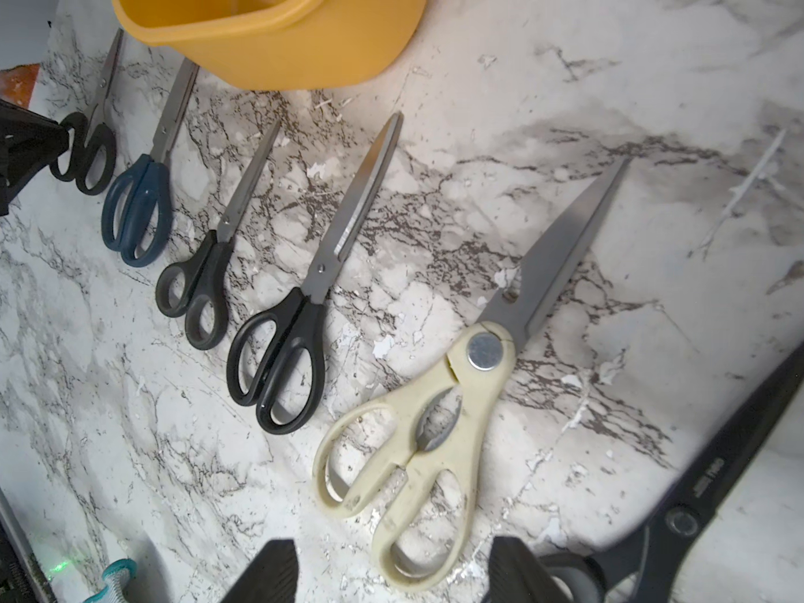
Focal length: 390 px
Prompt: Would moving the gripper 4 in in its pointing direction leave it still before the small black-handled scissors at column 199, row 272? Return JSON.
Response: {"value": true}

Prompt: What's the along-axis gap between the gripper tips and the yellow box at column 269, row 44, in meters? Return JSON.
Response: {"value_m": 0.130}

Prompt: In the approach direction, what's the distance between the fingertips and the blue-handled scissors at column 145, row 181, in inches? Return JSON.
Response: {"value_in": 8.5}

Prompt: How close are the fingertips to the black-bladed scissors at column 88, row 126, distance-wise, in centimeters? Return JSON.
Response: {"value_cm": 37.6}

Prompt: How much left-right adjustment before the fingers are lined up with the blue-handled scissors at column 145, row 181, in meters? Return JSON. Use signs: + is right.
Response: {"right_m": -0.159}

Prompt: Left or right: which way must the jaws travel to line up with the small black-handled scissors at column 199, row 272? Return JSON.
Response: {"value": "left"}

